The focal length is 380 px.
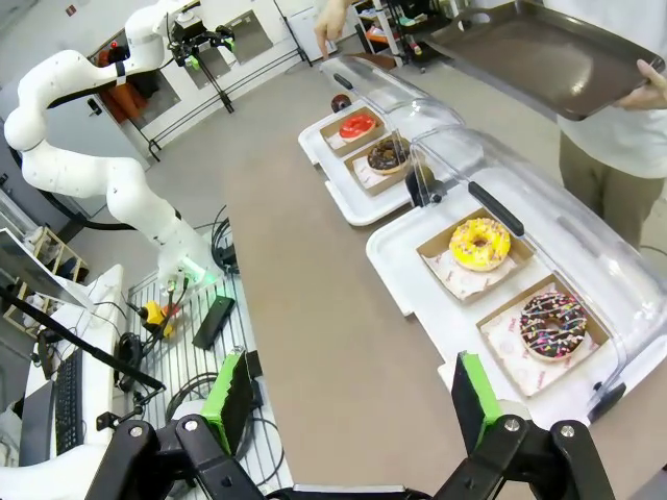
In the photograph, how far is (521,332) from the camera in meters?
0.45

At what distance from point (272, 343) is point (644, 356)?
0.59 m

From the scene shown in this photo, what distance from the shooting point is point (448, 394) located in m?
0.48

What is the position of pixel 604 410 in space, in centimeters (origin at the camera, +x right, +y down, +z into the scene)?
(31.6, 17.8, 33.5)

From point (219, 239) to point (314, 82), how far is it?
288.9 centimetres

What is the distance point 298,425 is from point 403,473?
0.18 meters

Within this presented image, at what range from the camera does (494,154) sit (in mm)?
471

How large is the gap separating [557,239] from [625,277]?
87 mm

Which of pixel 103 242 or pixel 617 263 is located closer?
pixel 617 263

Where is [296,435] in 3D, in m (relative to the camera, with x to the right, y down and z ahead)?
(-0.057, 0.266, 0.523)

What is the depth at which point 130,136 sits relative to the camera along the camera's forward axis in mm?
3842

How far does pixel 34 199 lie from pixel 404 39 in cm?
433.1

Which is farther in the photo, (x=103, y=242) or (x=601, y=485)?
(x=103, y=242)

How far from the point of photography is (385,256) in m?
0.65

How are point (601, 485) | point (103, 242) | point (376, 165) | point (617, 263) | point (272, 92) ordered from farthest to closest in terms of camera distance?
1. point (272, 92)
2. point (103, 242)
3. point (376, 165)
4. point (617, 263)
5. point (601, 485)

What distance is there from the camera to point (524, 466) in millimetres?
85

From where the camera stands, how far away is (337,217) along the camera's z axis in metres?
0.78

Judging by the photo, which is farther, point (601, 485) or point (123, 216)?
point (123, 216)

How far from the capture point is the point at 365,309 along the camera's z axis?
2.016ft

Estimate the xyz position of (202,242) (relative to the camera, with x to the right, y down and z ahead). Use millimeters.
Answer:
(-381, -46, 1052)

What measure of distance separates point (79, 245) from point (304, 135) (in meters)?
3.66

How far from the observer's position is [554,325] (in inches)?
16.79

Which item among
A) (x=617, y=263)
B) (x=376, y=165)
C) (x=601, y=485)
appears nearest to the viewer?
(x=601, y=485)
